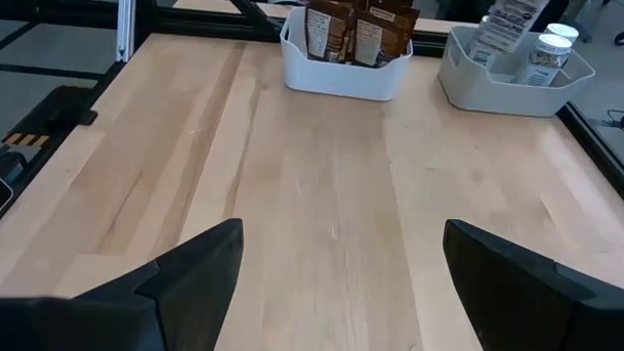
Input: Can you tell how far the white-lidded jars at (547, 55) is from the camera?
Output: Around 480 mm
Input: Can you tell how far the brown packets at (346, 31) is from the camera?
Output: Around 481 mm
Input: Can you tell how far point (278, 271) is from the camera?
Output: Around 322 mm
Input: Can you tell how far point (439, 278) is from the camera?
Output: Around 329 mm
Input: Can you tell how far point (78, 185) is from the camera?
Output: Around 371 mm
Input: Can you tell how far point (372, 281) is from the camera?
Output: Around 322 mm
